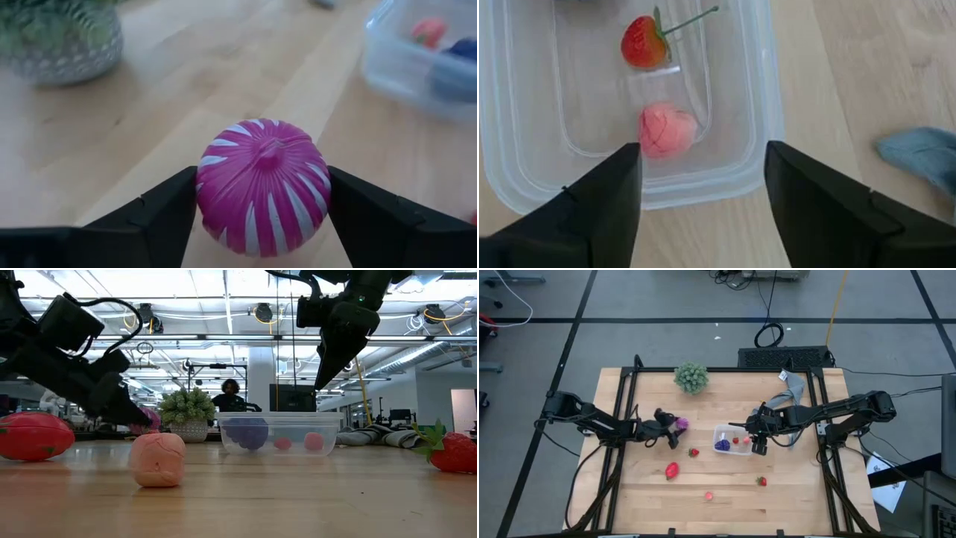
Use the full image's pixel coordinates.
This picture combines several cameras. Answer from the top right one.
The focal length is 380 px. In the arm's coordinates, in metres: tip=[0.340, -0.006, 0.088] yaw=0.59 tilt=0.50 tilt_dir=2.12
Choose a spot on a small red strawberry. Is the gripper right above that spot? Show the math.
Small red strawberry: at (645, 42)
Spot straight below the gripper: (684, 152)
Offset right in the picture ≈ -0.020 m
Offset up in the picture ≈ 0.053 m
Picture right, in the arm's axes = (cos(yaw), sin(yaw)) = (cos(0.59), sin(0.59)) = (0.831, 0.556)
Picture up, in the arm's axes = (-sin(yaw), cos(yaw)) = (-0.556, 0.831)
Move = offset right * picture right + offset up * picture up = -0.020 * (0.831, 0.556) + 0.053 * (-0.556, 0.831) = (-0.046, 0.033) m
Goal = tip + move = (0.340, -0.006) + (-0.046, 0.033) = (0.294, 0.027) m
Length of the move = sqrt((-0.046)^2 + 0.033^2) = 0.057 m
Lined up (within 0.02 m)? 0.057 >= 0.02, so no
